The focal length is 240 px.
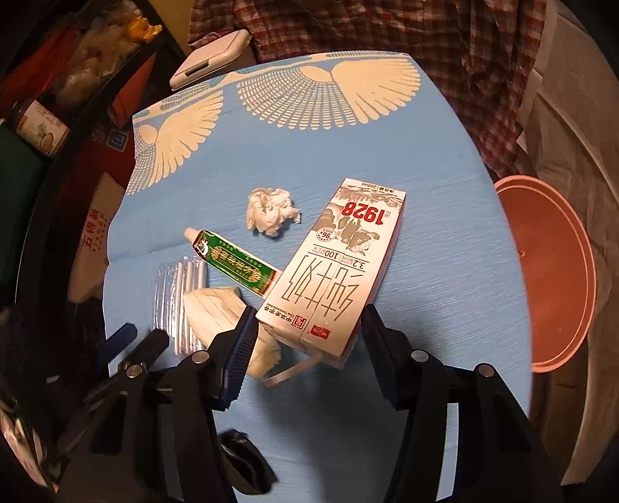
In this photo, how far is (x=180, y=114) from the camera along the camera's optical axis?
0.978ft

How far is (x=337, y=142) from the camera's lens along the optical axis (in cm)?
22.6

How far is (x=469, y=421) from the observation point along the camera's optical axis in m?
0.048

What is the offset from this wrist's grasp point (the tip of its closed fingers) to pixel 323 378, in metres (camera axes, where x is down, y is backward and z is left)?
(0.055, -0.027, -0.009)

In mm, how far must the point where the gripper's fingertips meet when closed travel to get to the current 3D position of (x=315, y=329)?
18

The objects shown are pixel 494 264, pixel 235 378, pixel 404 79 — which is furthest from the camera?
pixel 404 79

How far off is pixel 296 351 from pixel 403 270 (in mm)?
100

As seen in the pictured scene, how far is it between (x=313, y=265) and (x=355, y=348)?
73 millimetres

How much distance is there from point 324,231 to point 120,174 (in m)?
0.508

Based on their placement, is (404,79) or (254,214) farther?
(404,79)

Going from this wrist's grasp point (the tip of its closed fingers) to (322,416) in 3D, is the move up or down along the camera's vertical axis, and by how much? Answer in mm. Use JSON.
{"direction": "down", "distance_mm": 84}

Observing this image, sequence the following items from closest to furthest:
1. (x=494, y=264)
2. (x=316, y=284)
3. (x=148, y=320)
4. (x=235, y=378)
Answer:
(x=235, y=378) < (x=316, y=284) < (x=494, y=264) < (x=148, y=320)

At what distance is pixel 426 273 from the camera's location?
0.162 meters

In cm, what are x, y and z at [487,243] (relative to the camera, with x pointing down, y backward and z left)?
(-0.8, -15.4, -14.5)

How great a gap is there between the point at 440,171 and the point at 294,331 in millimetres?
185

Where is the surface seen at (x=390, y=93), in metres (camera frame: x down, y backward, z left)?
(-0.200, -0.235, -0.102)

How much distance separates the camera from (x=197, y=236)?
8.13 inches

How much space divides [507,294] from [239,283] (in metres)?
0.224

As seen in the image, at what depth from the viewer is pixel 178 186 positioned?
10.10 inches

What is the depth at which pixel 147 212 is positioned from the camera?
253mm

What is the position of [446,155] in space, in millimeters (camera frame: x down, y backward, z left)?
(-95, -188, -132)

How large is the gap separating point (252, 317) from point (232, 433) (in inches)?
5.40

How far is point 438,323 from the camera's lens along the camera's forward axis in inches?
5.85

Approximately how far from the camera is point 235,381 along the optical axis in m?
0.073

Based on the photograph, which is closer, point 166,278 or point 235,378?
point 235,378

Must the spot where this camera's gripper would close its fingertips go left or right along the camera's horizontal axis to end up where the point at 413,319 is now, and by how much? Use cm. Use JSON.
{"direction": "right", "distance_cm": 7.3}

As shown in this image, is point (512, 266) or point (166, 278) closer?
point (512, 266)
